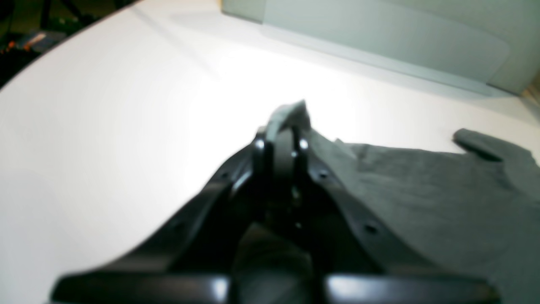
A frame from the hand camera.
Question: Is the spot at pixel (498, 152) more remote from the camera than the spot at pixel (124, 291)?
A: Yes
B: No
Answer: A

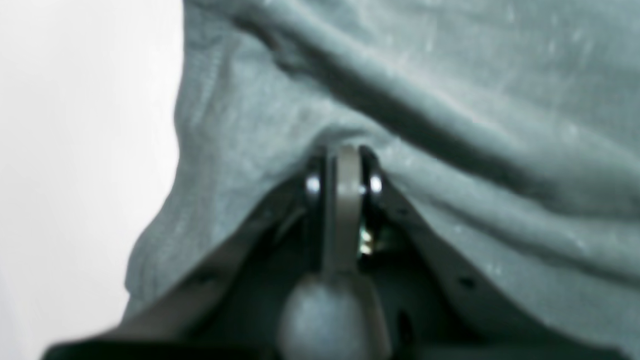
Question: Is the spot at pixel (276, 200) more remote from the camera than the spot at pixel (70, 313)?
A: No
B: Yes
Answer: A

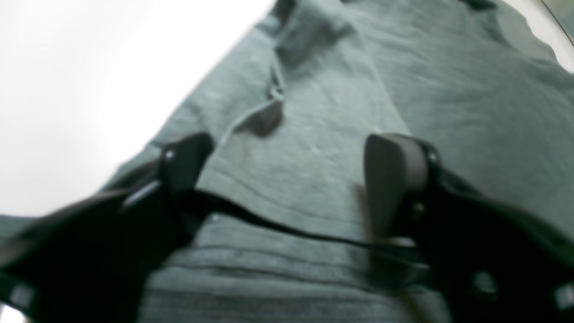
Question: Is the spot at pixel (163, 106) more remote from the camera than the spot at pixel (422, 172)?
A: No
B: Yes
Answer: B

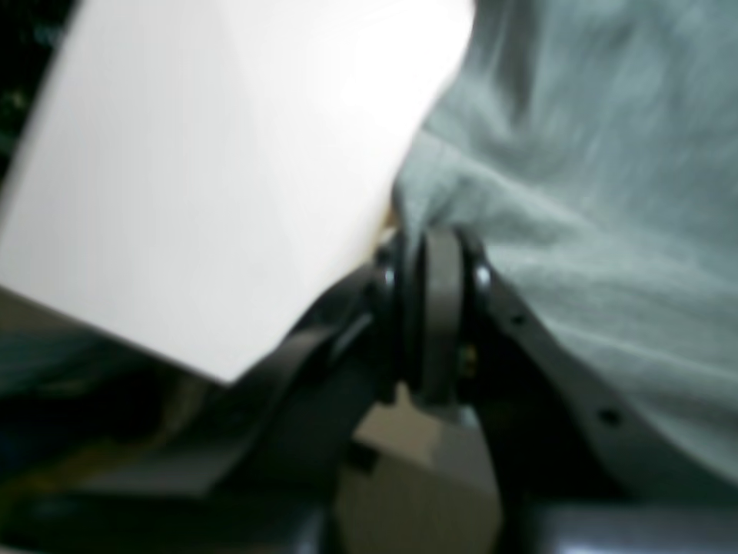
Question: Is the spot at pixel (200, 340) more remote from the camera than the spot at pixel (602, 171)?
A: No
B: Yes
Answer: B

